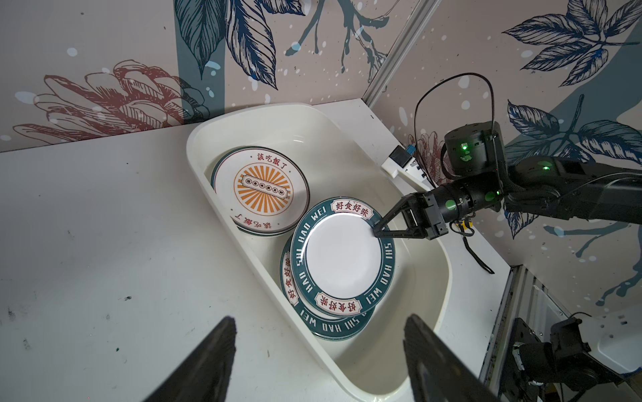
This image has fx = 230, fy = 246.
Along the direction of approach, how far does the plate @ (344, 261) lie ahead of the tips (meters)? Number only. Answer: 0.231
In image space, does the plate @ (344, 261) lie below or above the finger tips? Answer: above
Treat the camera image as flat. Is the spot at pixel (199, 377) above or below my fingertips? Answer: below
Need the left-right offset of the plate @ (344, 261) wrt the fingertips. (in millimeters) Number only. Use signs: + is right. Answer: 42
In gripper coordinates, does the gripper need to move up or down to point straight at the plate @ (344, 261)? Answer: down
